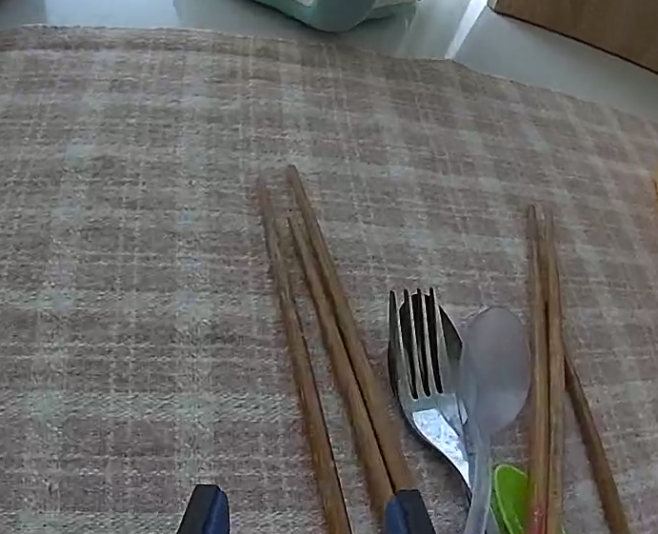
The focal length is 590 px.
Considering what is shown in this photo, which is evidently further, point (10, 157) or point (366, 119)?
point (366, 119)

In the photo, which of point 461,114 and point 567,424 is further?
point 461,114

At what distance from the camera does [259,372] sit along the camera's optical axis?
195 millimetres

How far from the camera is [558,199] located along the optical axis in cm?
30.5

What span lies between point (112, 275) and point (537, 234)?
0.197 metres

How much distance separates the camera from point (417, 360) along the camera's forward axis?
0.204 meters

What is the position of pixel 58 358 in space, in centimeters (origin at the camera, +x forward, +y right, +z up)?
(17.8, -9.0, -2.8)

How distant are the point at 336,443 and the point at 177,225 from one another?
0.104 meters

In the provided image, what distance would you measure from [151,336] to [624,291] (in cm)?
23.0

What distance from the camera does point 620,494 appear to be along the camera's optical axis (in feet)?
0.670

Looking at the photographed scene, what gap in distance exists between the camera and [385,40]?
1.193 ft

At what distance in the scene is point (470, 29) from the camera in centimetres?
41.8

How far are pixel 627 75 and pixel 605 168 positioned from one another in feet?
0.661

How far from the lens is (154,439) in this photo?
0.171 metres

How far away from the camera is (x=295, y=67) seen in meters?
0.311

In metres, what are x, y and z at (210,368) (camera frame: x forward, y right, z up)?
(0.192, -0.040, -0.034)

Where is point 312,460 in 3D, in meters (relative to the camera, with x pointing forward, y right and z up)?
(0.180, -0.005, -0.061)

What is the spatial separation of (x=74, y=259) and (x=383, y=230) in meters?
0.127

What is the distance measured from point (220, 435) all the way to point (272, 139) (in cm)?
14.5

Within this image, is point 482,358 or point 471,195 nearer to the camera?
point 482,358

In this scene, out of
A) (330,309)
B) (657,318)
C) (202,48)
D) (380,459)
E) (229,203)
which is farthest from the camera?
(202,48)

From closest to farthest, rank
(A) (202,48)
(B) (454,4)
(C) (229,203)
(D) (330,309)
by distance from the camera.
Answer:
(D) (330,309) < (C) (229,203) < (A) (202,48) < (B) (454,4)

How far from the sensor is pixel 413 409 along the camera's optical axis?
0.196m
